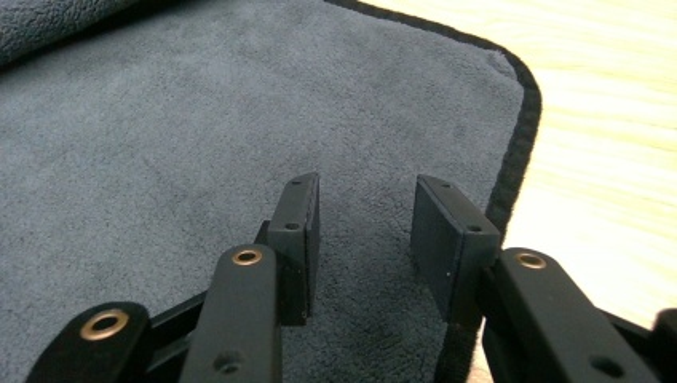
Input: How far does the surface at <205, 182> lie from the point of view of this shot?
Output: 13.2 centimeters
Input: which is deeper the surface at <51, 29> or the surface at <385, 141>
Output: the surface at <51, 29>
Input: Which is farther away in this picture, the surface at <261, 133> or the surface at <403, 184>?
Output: the surface at <261, 133>
